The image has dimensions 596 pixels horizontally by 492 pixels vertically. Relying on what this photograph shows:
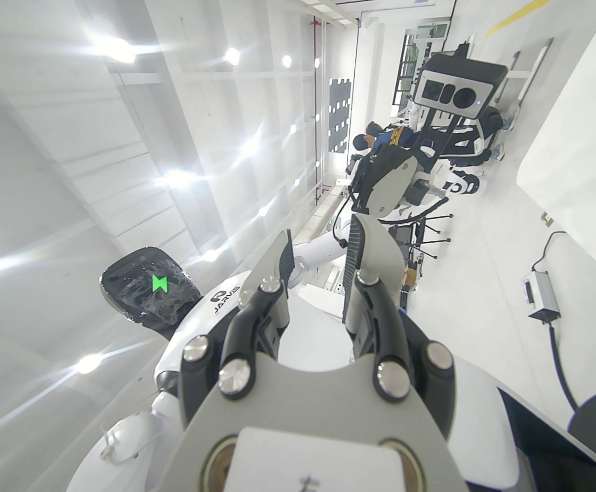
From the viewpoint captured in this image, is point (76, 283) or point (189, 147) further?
point (189, 147)

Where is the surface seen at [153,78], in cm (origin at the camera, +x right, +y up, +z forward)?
(-311.9, 292.1, 399.9)

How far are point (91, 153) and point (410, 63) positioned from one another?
8.216 meters

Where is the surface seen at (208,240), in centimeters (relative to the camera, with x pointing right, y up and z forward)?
(-283.8, -27.2, 545.7)

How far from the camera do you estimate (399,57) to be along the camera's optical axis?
21.061 ft

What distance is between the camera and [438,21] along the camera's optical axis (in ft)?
18.717

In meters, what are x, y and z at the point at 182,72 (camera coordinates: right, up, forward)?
(-2.683, 3.158, 4.171)

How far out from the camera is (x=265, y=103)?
5812 millimetres

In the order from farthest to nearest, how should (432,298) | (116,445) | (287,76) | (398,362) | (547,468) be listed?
(287,76) > (432,298) > (547,468) > (116,445) > (398,362)

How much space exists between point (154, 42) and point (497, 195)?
5.981 meters

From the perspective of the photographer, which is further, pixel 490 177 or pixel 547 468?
pixel 490 177

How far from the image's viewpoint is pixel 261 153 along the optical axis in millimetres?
6020

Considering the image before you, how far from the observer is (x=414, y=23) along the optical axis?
19.457 ft

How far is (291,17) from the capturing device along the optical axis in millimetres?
5883

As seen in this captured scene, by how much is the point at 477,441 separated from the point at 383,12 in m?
9.098

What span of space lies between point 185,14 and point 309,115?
4110 millimetres

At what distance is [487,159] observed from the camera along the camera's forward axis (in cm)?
232.4

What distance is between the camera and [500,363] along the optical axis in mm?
1464

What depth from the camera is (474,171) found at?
2.545m

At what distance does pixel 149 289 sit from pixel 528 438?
3.055 ft

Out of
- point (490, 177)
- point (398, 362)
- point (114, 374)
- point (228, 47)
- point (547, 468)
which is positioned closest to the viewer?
point (398, 362)

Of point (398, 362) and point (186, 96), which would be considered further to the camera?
point (186, 96)

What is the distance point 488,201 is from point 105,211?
599.1cm
